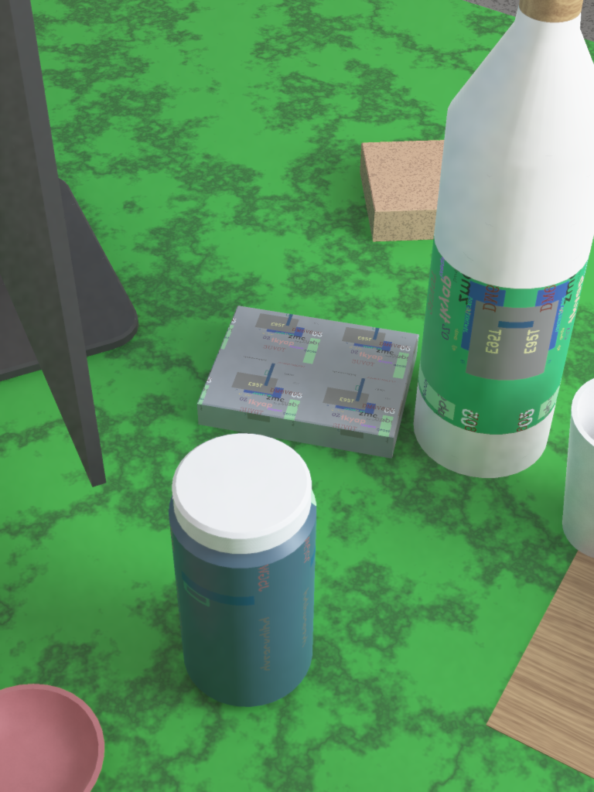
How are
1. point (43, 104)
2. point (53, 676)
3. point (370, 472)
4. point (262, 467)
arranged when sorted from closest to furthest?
1. point (43, 104)
2. point (262, 467)
3. point (53, 676)
4. point (370, 472)

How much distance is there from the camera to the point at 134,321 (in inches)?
33.55

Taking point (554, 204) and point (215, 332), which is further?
point (215, 332)

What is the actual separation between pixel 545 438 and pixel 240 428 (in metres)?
0.197

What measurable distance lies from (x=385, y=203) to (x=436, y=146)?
91 millimetres

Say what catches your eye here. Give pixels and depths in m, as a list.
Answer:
- box [310,381]: 0.793 m

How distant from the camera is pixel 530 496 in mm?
751

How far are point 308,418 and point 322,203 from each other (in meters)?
0.263

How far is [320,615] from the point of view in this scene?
68.7 centimetres

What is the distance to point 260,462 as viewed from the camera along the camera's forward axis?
573 millimetres

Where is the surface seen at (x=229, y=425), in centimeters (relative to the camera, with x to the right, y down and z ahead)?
(-4.4, 1.9, 78.7)

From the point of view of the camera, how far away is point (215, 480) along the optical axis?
565 millimetres

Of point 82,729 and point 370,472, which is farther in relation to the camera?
point 370,472

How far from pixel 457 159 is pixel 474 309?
90mm

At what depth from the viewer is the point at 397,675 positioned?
65.9cm

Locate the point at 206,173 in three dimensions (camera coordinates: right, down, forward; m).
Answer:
(-0.075, -0.184, 0.999)

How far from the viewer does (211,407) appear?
0.779 m

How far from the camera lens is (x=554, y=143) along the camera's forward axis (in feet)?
1.953
